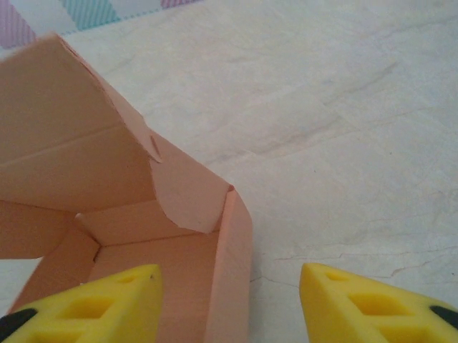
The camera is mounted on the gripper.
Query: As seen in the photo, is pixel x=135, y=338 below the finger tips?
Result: Yes.
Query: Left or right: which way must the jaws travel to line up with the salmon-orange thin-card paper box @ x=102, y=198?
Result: From what I can see, left.
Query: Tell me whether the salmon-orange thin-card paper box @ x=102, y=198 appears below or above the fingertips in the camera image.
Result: In the camera image, the salmon-orange thin-card paper box @ x=102, y=198 is above the fingertips.
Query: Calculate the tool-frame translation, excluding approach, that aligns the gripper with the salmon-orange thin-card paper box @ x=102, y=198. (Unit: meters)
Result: Move 0.086 m to the left and 0.028 m down.
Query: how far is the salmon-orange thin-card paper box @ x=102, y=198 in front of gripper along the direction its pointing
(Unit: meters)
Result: 0.095 m from the fingertips.
